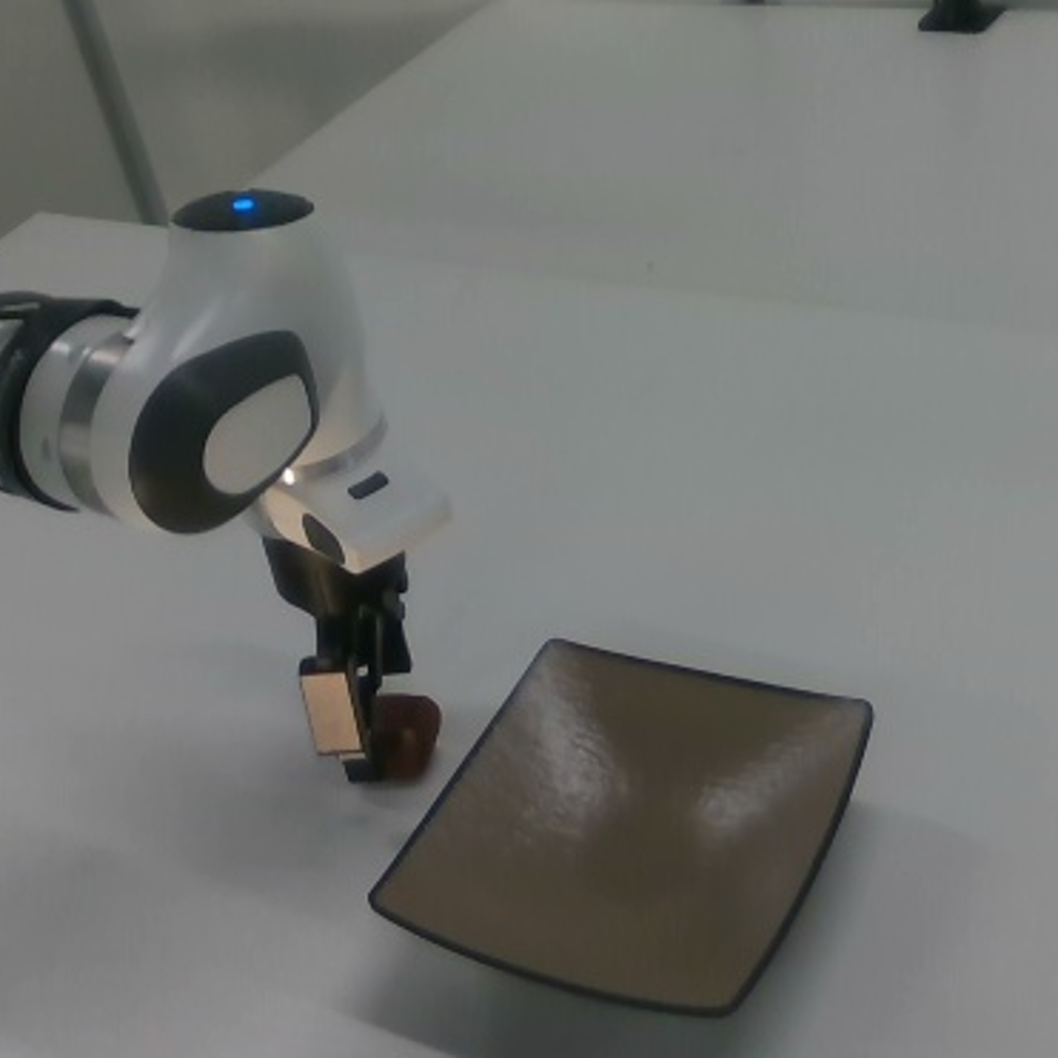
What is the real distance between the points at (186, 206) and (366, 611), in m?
0.260
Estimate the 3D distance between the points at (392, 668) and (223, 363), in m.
0.327
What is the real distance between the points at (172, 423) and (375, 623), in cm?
23.0
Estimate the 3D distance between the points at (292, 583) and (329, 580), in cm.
2.2
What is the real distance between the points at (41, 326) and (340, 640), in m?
0.240
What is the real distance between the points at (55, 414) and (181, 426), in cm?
6.5
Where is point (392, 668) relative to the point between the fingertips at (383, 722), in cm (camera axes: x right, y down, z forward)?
0.1, -2.6, 3.5
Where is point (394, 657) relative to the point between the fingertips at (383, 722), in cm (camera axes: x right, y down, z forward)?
0.3, -3.4, 3.0
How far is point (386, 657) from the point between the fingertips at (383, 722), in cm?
4.6
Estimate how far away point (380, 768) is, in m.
0.985
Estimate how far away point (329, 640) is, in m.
0.949
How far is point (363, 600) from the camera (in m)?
0.944
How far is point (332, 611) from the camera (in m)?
0.942
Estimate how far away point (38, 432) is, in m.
0.808
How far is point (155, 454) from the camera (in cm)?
78.3
